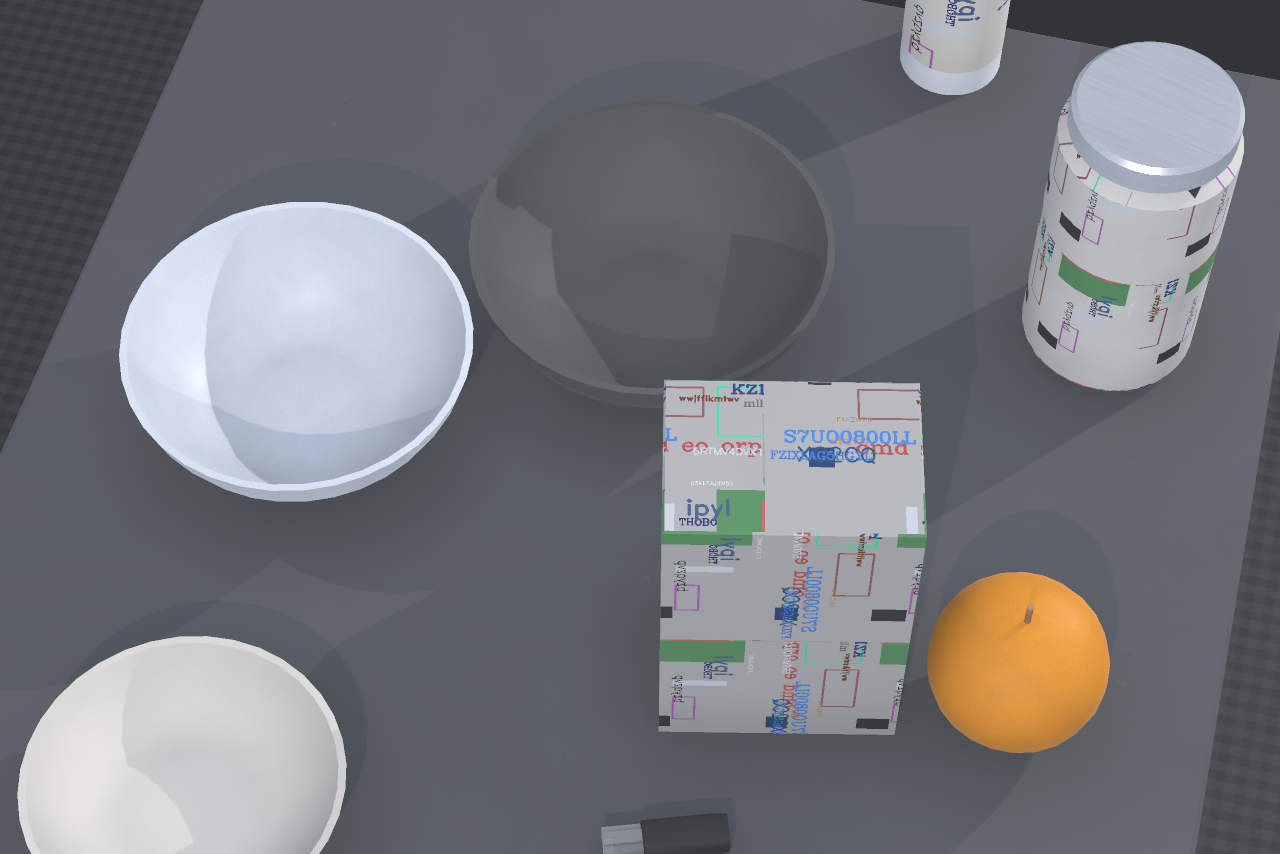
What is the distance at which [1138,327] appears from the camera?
3.802 ft

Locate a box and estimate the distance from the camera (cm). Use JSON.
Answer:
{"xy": [788, 554], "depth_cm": 100.2}

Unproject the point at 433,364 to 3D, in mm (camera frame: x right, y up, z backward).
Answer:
(-85, 26, -1187)

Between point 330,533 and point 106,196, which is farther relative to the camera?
point 106,196

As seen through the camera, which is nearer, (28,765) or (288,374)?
(28,765)

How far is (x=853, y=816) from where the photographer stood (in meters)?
1.10

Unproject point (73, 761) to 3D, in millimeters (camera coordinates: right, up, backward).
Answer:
(-215, -127, -1093)

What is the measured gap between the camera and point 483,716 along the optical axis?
1.12 meters

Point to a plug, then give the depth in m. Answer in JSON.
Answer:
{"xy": [670, 836], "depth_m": 1.077}

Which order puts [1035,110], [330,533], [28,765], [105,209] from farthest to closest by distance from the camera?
[105,209] > [1035,110] > [330,533] > [28,765]

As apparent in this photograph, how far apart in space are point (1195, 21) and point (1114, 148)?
0.60 meters

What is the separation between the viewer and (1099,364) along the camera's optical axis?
3.880 ft

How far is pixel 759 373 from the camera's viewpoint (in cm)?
115.8

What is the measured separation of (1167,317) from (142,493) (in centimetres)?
42.2

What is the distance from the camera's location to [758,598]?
102.8 cm

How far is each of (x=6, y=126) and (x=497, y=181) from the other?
1.20m

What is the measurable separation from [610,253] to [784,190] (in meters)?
0.08

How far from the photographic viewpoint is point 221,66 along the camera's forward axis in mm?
1300

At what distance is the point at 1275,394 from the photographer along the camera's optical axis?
2.17m
